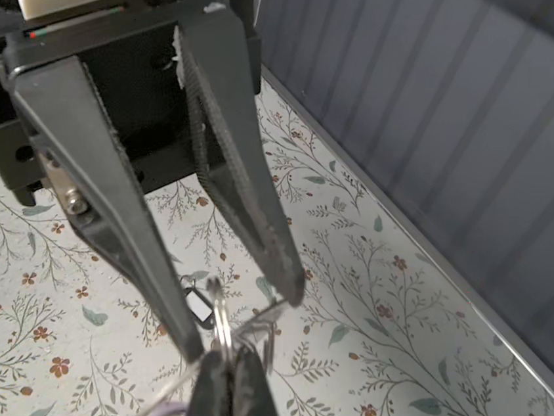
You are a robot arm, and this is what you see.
The camera sees the spot at (314, 73) at a depth of 752mm.
The camera sees the spot at (489, 324) at a depth of 557mm.
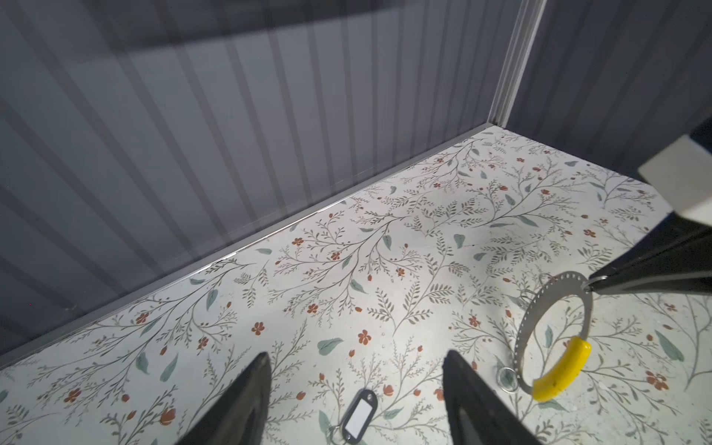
The camera sees the spot at (374, 133) at a depth of 525mm.
The camera sees the spot at (186, 418) at a depth of 271mm.
